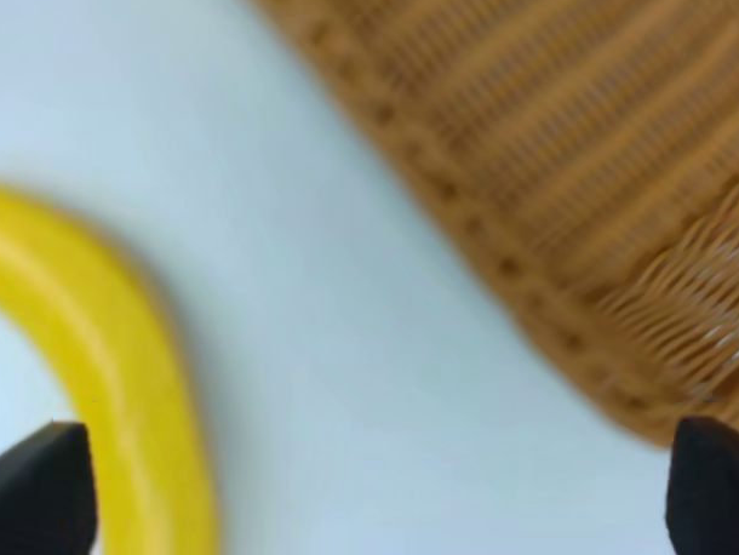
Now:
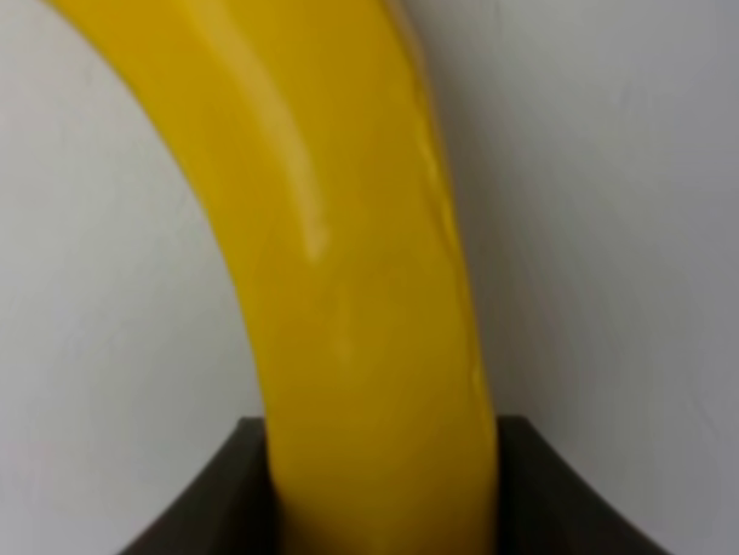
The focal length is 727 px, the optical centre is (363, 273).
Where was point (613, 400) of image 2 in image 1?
[279, 480]
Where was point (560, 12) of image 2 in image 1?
[225, 283]
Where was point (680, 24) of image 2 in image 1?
[285, 284]
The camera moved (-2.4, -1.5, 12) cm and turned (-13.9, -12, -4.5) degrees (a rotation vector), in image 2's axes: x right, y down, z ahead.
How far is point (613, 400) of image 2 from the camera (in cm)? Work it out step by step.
Match in image 1: (279, 480)
Lens distortion: small
Without the rotation = (279, 480) rotated by (13.9, 12, 4.5) degrees = (424, 296)
Disparity in x = 424 - 613 = -189 px
Pixels from centre = 424 - 363 = 61 px
Depth = (focal length · move right - pixels from centre · move ahead) / disparity = (727 · (-2.4) - 61 · 12) / (-189) = (-1744.8 - 732) / (-189) = -2476.8 / (-189) = 13.1 cm
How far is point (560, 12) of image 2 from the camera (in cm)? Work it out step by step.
Match in image 1: (225, 283)
Lens distortion: small
Without the rotation = (225, 283) rotated by (13.9, 12, 4.5) degrees = (384, 100)
Disparity in x = 384 - 560 = -176 px
Pixels from centre = 384 - 363 = 21 px
Depth = (focal length · move right - pixels from centre · move ahead) / disparity = (727 · (-2.4) - 21 · 12) / (-176) = (-1744.8 - 252) / (-176) = -1996.8 / (-176) = 11.3 cm
